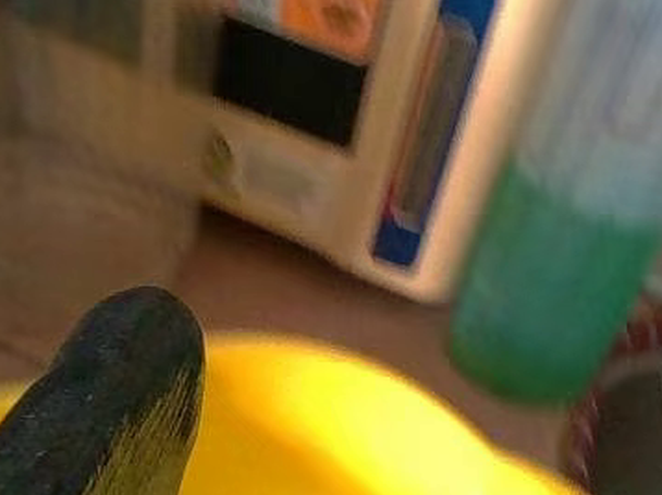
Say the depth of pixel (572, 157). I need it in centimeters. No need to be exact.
22 centimeters.
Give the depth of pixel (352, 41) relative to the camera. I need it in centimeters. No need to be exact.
24 centimeters.
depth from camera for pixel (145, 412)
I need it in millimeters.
77 millimeters.
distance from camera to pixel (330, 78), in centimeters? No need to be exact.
25 centimeters.
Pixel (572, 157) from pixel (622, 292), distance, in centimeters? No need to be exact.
5 centimeters.
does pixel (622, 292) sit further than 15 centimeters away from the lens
Yes.
